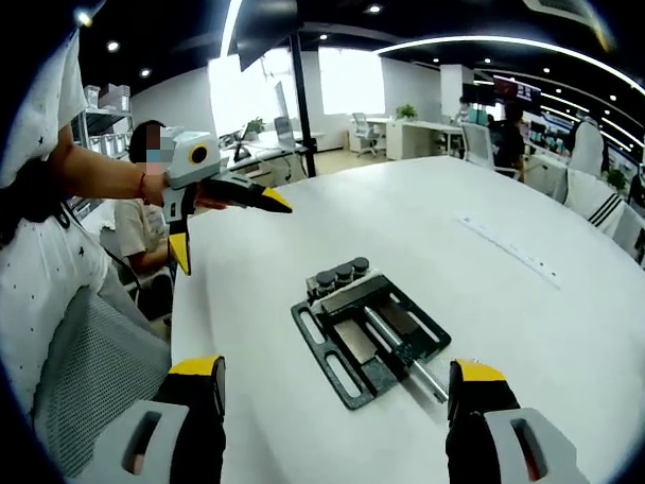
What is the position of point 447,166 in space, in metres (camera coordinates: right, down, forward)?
(0.505, -0.317, 0.786)

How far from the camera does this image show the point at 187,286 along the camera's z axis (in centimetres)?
34.6

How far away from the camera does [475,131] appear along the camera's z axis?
140.5 centimetres

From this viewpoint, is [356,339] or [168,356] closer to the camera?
[356,339]

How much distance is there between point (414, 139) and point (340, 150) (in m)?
1.826

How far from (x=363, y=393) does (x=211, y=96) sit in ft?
14.649

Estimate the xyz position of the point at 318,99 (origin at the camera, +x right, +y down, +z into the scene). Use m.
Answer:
(-0.091, -2.768, 3.742)

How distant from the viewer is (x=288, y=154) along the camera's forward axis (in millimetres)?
738

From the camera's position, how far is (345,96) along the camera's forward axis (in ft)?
12.592

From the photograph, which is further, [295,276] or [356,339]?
[295,276]

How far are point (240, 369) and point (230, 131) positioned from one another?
13.901 ft

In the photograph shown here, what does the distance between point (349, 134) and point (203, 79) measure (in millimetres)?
3095

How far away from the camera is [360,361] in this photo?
0.187m

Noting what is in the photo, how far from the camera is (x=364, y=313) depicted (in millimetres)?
227

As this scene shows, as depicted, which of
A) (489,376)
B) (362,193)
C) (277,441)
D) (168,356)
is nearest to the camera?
(489,376)

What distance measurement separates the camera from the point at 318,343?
233 mm

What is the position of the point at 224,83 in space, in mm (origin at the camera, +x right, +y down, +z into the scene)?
(-1756, -2843, 3004)

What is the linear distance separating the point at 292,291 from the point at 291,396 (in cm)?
15.3

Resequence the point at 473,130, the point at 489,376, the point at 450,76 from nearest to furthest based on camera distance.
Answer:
the point at 489,376, the point at 473,130, the point at 450,76

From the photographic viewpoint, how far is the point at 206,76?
2.801 m

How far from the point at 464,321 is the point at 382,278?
12.1 cm

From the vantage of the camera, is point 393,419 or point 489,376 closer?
point 489,376

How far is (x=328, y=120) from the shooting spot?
4.021 metres
